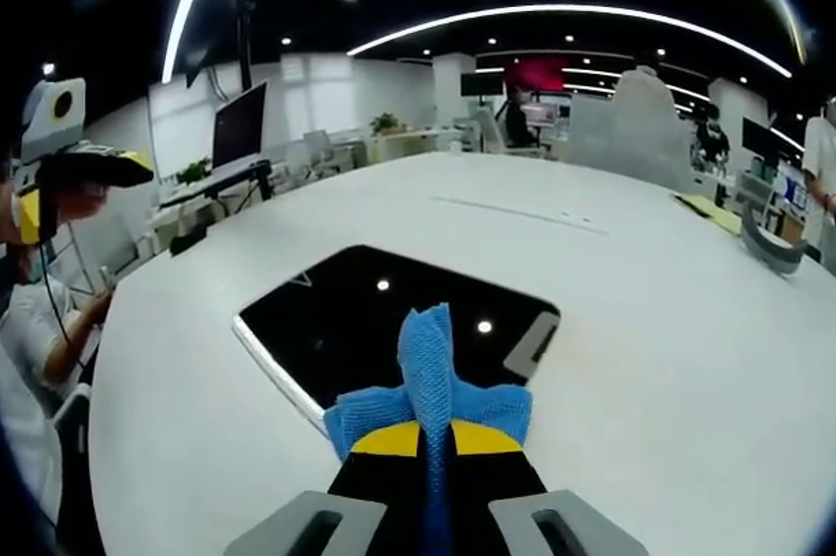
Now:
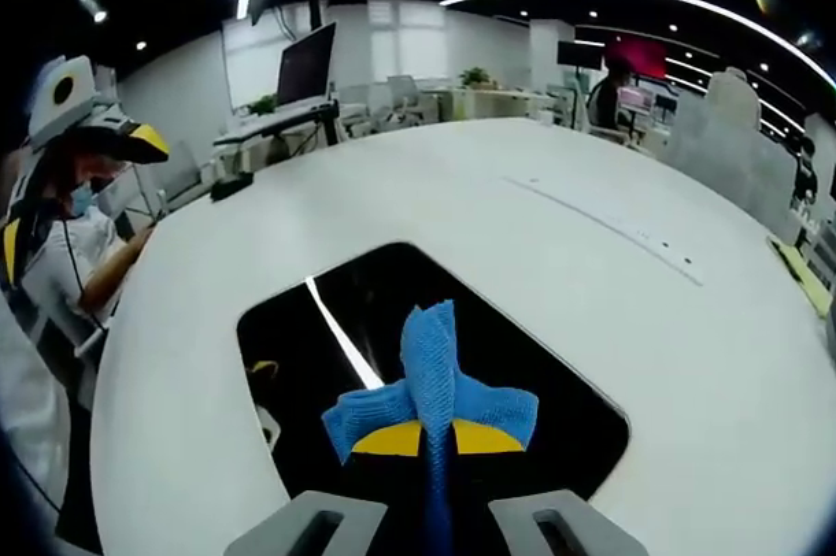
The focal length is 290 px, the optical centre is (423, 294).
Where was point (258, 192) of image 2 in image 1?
[214, 240]
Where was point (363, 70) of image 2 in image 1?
[280, 130]
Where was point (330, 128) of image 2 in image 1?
[265, 184]
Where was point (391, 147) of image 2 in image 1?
[328, 188]
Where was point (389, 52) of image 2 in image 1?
[303, 109]
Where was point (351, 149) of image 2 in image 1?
[292, 195]
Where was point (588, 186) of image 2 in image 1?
[496, 190]
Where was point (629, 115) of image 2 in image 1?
[535, 131]
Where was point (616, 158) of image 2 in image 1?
[520, 167]
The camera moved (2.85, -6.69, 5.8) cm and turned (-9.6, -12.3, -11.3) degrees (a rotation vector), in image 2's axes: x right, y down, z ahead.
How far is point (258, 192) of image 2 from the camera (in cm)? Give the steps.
Same point in image 1: (214, 240)
Lens distortion: too large to triangulate
Depth: about 42.8 cm
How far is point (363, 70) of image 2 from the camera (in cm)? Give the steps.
Same point in image 1: (280, 130)
Lens distortion: too large to triangulate
Depth: about 347.2 cm
